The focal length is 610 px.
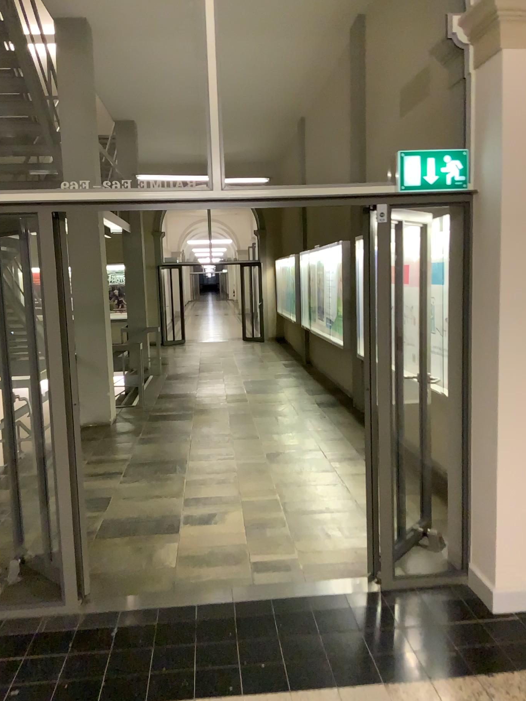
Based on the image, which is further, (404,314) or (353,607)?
(404,314)

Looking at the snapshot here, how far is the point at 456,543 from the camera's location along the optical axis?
12.2ft

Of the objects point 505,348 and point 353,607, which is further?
point 353,607

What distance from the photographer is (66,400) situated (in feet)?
10.2

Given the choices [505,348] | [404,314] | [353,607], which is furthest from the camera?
[404,314]

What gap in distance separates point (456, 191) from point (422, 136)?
86 centimetres

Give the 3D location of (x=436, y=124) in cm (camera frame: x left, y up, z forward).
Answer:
(-102, 133, 357)

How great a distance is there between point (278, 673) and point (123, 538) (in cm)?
177

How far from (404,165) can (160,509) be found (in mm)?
3018

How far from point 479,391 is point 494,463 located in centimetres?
37

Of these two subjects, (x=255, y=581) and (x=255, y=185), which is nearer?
(x=255, y=185)

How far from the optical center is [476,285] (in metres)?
3.12

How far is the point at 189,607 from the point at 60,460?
3.41ft

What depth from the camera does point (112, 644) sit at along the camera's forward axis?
294 cm

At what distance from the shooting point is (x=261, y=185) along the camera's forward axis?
307cm

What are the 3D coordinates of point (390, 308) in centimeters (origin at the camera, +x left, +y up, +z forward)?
(-74, 24, 352)

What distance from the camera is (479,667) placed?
2698 mm

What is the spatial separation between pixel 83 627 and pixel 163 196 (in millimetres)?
2204

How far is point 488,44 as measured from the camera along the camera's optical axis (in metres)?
2.84

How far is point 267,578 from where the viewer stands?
3.56m

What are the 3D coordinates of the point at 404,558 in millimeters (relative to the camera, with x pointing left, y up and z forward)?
(-852, -1246, 3679)

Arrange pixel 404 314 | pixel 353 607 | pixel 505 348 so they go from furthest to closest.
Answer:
pixel 404 314, pixel 353 607, pixel 505 348

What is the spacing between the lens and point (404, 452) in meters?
3.77
